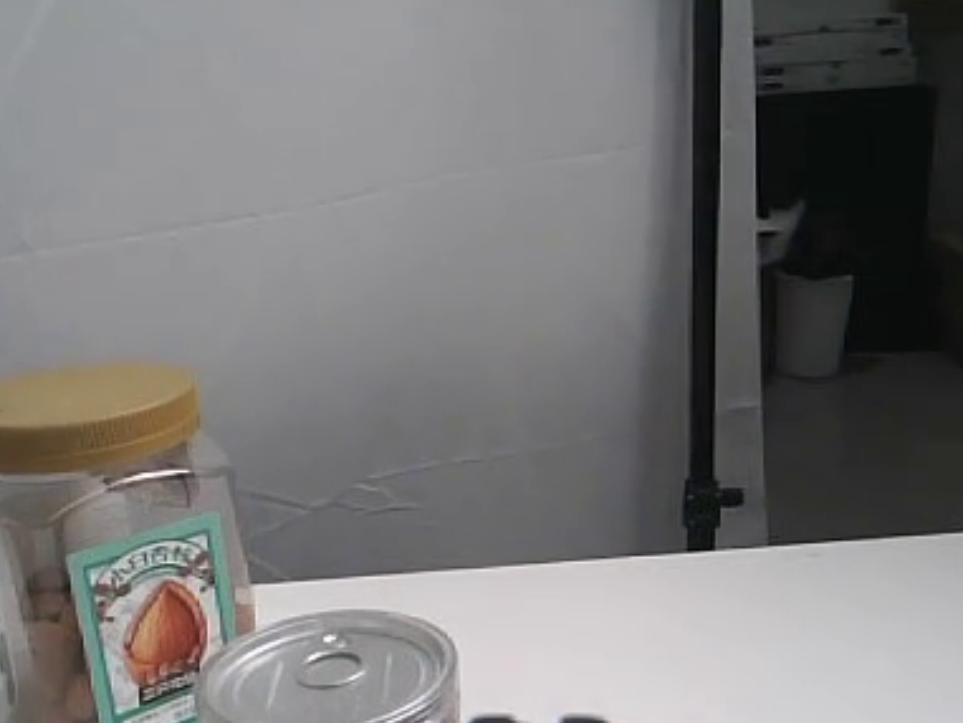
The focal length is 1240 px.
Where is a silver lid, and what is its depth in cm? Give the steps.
Position in the image: (324, 698)
Endpoints: (198, 697), (456, 697)
Size in pixels = 456 − 198 = 258 px
Real size ≈ 7.5 cm
Distance = focal length × real size / size in pixels = 1240 × 7.5 / 258 = 36.0 cm
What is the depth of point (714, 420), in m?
0.994
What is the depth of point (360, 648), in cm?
39.0
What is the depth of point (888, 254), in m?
4.006
